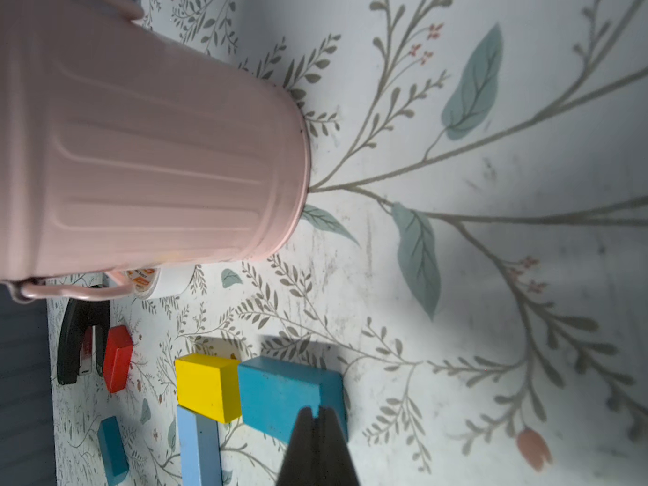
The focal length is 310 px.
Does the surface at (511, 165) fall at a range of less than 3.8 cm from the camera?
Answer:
no
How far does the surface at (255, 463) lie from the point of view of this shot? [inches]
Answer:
Roughly 7.2 in from the viewpoint.
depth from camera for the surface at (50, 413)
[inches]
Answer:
It's 27.1 in away.
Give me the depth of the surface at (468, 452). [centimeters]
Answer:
The surface at (468, 452) sits about 10.4 cm away.
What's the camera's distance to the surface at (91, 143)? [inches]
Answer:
That's 3.4 in.
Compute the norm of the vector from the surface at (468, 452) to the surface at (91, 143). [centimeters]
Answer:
I'd say 14.4 cm.
